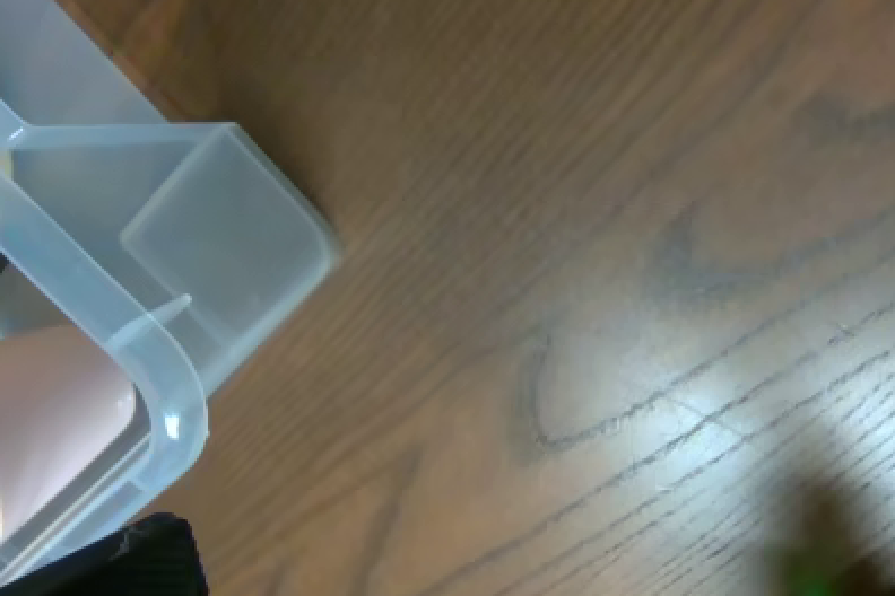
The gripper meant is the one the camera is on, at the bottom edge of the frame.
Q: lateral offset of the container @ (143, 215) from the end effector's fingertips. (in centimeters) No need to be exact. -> Left by 16 cm.
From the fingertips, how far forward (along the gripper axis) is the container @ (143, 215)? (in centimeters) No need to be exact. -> Approx. 22 cm.
